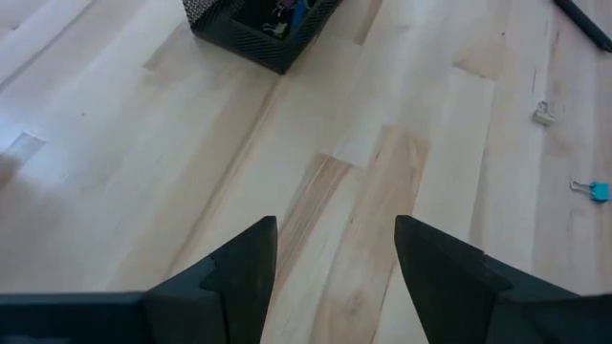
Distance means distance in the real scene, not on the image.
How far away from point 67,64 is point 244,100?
0.166 metres

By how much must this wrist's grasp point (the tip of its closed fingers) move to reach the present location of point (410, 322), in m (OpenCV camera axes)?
(0.056, 0.077, 0.091)

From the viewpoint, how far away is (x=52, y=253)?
20.8 centimetres

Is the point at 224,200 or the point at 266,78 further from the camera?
the point at 266,78

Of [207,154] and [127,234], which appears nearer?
[127,234]

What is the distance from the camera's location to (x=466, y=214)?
23.4 cm

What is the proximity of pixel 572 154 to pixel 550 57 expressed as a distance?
0.113 m

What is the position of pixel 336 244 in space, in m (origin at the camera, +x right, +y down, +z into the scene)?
(0.019, 0.049, 0.220)

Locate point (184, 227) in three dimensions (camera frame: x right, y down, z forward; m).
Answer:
(-0.089, 0.038, 0.220)

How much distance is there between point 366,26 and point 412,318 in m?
0.272

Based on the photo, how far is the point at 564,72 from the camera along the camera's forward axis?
0.990 ft

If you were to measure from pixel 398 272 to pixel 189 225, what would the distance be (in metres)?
0.150

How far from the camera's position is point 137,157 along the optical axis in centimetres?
24.1

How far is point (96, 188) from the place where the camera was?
22.9 cm

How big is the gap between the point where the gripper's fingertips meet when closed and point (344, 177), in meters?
0.135

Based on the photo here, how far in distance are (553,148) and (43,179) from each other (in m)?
0.412

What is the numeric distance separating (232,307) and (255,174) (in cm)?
18.1

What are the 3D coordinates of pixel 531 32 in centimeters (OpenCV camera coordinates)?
(23.6, -15.1, 32.4)

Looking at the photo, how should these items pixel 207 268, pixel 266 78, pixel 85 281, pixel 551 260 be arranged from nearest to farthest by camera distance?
1. pixel 207 268
2. pixel 85 281
3. pixel 551 260
4. pixel 266 78

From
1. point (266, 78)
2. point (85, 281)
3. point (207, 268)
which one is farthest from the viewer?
point (266, 78)

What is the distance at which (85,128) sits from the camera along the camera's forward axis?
0.820 feet

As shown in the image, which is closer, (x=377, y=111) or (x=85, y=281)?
(x=85, y=281)

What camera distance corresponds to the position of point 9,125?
247 mm

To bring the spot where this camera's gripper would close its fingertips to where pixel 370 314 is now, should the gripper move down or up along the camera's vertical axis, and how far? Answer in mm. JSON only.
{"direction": "down", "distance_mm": 72}

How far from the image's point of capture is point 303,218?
0.227 m

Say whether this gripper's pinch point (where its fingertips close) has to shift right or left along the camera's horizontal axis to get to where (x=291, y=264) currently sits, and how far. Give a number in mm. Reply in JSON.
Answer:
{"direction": "left", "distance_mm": 22}

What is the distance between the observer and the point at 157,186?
232 millimetres
